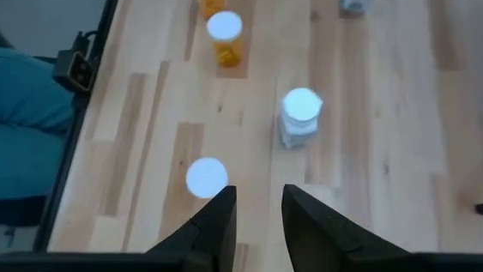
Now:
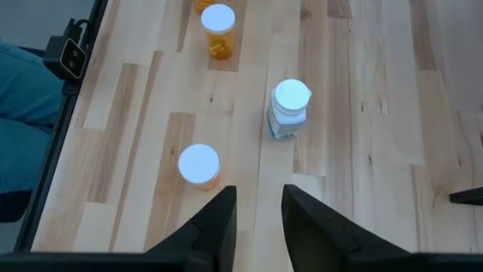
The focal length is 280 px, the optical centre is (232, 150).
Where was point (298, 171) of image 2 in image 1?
[311, 181]
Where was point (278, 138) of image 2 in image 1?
[289, 148]
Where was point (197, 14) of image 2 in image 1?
[204, 21]
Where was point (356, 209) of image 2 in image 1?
[372, 220]
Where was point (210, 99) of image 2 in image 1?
[219, 109]
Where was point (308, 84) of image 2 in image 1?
[319, 91]
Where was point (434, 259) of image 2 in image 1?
on the gripper
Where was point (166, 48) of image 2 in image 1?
[172, 57]
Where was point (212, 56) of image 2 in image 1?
[220, 63]
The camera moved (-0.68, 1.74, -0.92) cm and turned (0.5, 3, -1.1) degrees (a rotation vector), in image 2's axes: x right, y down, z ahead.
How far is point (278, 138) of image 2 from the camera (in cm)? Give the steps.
In image 1: (289, 148)
Lens distortion: small
Without the rotation = (289, 148) rotated by (-0.5, -3, 1.1) degrees = (274, 151)
Disparity in y = 151 - 138 = 13 px
Pixels from centre = 151 - 150 = 1 px
Depth = (focal length * move down - pixels from centre * move ahead) / disparity = (280 * 1.74 - 1 * (-0.92)) / 13 = (487.2 - (-0.92)) / 13 = 488.12 / 13 = 37.5 cm
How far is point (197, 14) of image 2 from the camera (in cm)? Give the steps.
In image 1: (204, 21)
Lens distortion: small
Without the rotation = (204, 21) rotated by (-0.5, -3, 1.1) degrees = (192, 22)
Disparity in y = 22 - 14 = 8 px, too small to triangulate
Depth by eye: about 45.7 cm
